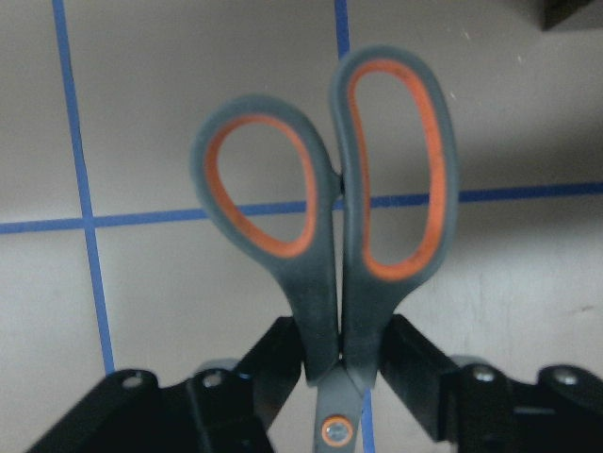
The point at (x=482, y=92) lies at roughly 34 centimeters from the camera.
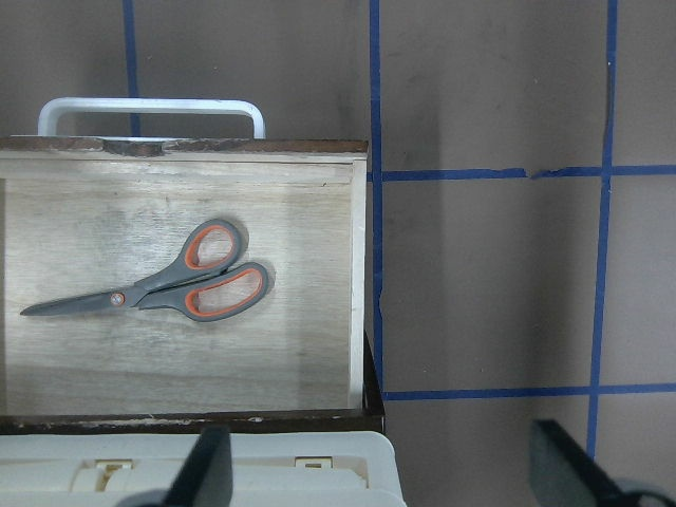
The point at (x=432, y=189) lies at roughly 50 centimeters from the camera.
